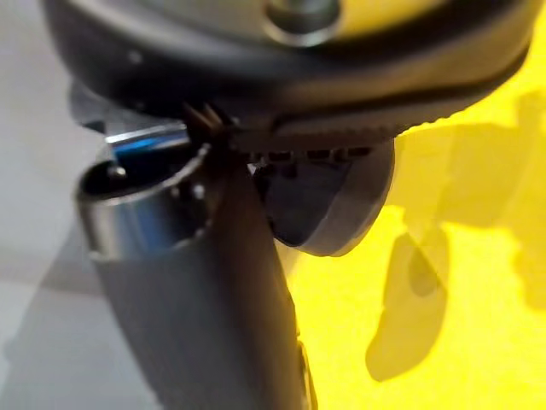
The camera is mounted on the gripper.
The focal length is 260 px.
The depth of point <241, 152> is 6.6 cm.
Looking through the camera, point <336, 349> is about 18.3 cm away.
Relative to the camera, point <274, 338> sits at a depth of 6.5 cm.
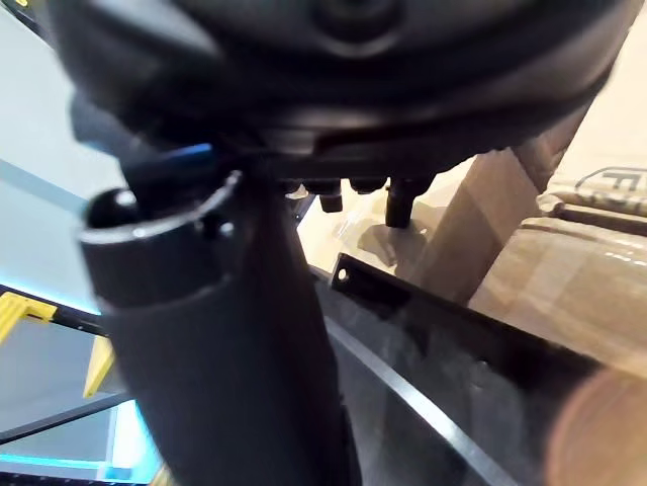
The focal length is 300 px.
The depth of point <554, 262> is 12.7 cm.
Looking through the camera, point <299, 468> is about 6.1 cm away.
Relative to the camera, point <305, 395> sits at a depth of 6.0 cm.
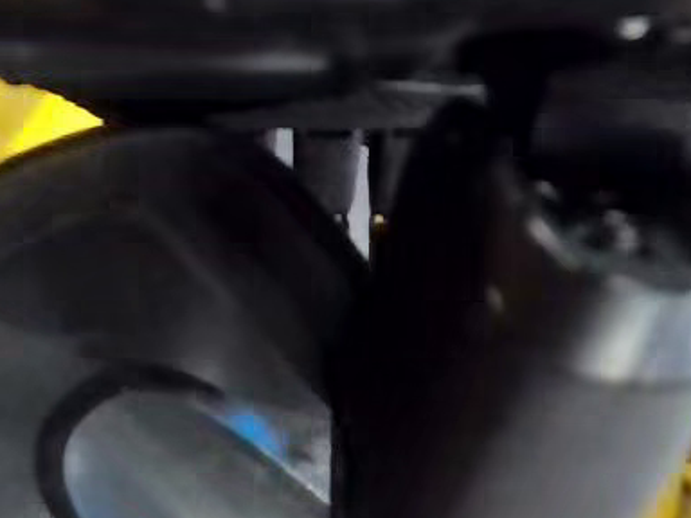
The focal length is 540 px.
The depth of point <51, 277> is 7.9 cm.
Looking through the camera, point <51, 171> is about 7.6 cm away.
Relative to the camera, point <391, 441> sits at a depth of 6.5 cm.
